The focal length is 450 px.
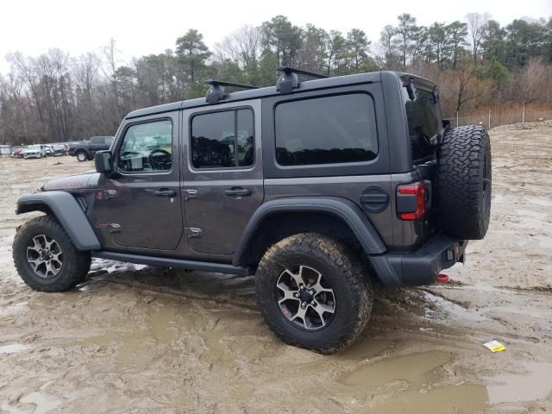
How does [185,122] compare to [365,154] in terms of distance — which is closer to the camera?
[365,154]

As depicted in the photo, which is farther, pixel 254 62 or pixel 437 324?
pixel 254 62

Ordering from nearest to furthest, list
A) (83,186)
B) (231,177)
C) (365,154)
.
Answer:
1. (365,154)
2. (231,177)
3. (83,186)

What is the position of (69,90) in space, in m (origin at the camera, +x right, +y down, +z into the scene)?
(-36.71, -20.77, 79.75)

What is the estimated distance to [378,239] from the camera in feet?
10.1

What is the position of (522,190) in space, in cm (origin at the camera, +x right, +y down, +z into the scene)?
(560, -38, 1021)

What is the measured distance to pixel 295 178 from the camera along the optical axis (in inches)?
132

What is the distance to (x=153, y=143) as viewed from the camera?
4.22m

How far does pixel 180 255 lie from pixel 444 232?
228 centimetres

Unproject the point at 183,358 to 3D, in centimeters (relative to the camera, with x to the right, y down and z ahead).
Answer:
(-70, 115, 341)

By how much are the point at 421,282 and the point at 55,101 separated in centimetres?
8634

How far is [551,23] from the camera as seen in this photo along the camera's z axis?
182 ft

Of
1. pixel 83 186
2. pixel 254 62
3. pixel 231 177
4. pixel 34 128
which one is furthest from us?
pixel 34 128

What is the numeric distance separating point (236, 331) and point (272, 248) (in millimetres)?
895

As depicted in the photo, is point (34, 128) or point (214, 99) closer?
point (214, 99)

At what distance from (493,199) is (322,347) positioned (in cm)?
744

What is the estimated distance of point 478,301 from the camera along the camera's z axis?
4215mm

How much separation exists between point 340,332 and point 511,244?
395 cm

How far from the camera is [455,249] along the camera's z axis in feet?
11.2

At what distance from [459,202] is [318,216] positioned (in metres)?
1.01

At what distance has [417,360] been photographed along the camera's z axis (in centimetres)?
323

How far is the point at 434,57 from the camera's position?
197ft

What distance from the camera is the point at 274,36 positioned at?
55094 millimetres
